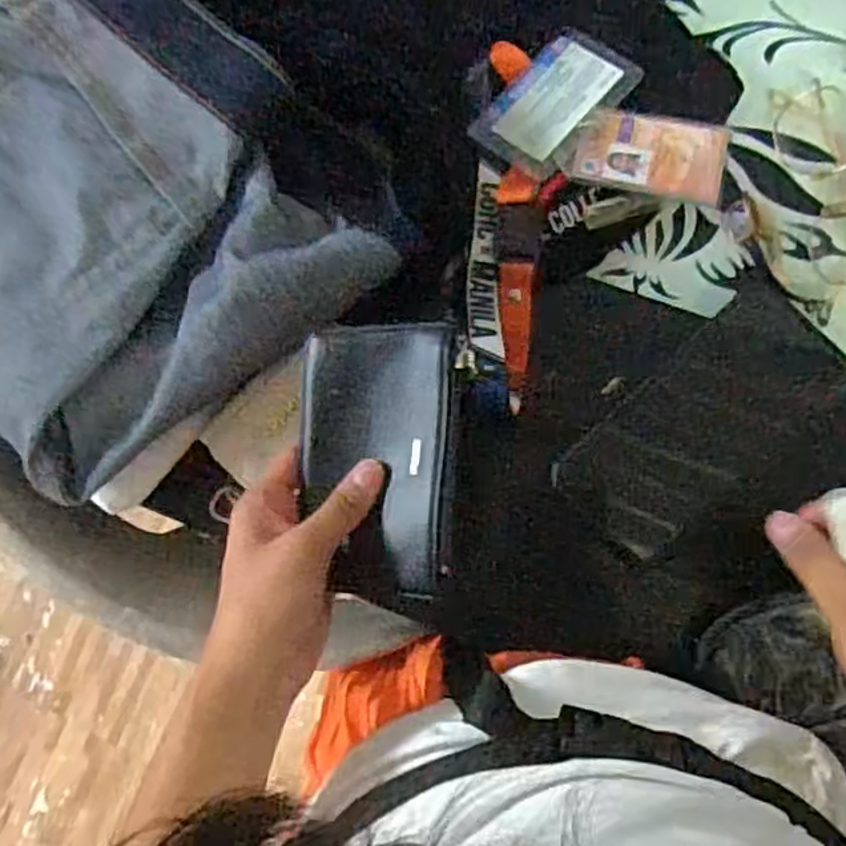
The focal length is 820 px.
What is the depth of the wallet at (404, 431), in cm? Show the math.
Endpoints: (368, 325), (368, 592)
Actual size ≈ 12.9 cm
Apparent size = 592 − 325 = 267 px
Distance = focal length × actual size / apparent size = 820 × 12.9 / 267 = 39.6 cm
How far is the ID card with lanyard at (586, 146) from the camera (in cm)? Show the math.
Endpoints: (511, 43), (513, 413)
Actual size ≈ 22.4 cm
Apparent size = √((513 − 511)² + (413 − 43)²) = 370 px
Distance = focal length × actual size / apparent size = 820 × 22.4 / 370 = 49.6 cm
